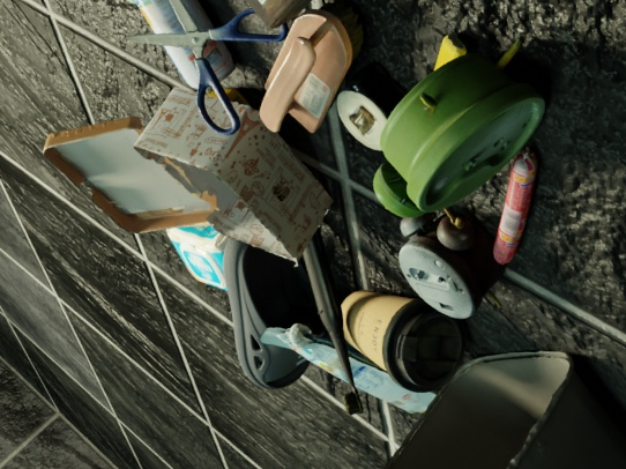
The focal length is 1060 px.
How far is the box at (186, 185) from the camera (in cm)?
110.4
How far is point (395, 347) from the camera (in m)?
1.022
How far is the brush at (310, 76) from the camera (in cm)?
89.6
